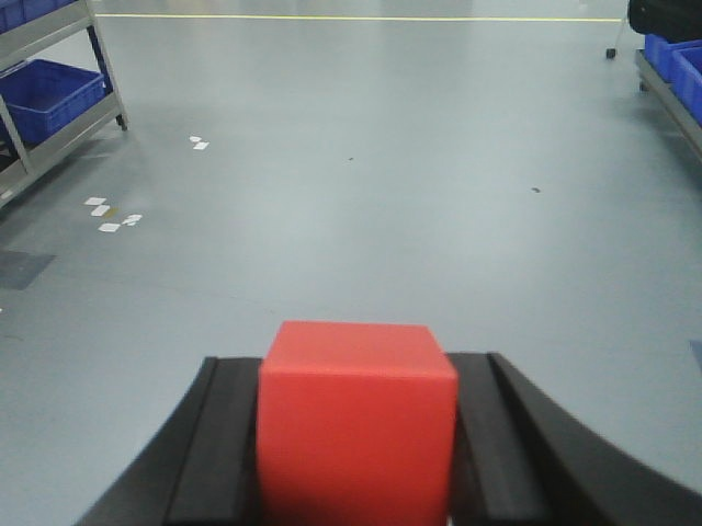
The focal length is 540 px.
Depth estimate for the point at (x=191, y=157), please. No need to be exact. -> 229 centimetres
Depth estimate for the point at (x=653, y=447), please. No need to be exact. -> 111 centimetres
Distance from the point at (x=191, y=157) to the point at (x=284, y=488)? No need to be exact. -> 234 centimetres
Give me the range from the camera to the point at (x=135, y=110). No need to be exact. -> 275 centimetres
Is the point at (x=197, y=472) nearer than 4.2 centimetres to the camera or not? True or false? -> false
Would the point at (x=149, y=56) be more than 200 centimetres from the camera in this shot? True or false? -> true
